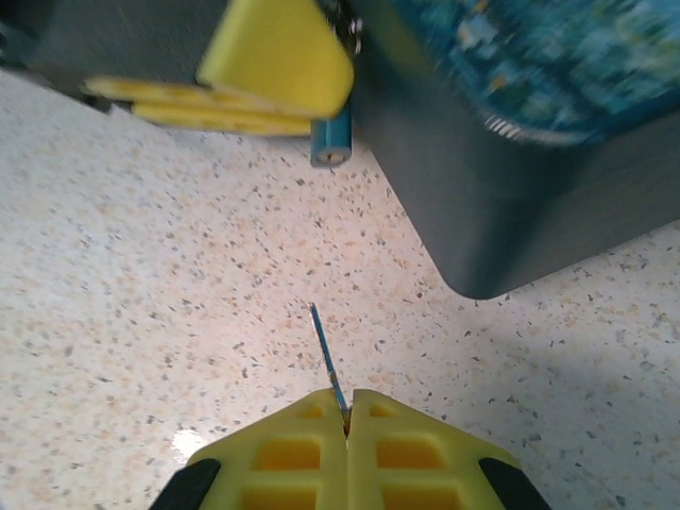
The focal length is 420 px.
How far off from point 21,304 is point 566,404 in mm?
257

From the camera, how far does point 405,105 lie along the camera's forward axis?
0.100 metres

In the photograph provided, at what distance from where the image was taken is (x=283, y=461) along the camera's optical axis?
74 millimetres

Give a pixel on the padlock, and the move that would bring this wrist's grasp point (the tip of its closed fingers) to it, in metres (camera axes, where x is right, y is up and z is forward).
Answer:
(332, 141), offset (-0.004, 0.067, 0.020)

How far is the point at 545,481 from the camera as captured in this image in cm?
12.4

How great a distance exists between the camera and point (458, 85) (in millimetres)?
69

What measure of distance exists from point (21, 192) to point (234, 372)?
0.196 meters

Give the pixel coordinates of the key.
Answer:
[327,356]

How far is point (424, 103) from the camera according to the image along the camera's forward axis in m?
0.086

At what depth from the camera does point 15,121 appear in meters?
0.283

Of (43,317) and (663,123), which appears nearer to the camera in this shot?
(663,123)

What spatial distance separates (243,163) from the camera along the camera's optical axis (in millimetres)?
206

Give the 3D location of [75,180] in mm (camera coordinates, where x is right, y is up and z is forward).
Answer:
(-155, 46, 241)

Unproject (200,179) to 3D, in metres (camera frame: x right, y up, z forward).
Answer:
(-0.072, 0.041, 0.211)

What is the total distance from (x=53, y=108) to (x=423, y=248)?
26.9 cm

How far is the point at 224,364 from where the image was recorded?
0.558 feet

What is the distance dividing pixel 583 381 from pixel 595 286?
0.105ft

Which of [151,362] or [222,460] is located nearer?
[222,460]

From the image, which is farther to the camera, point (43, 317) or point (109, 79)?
point (43, 317)
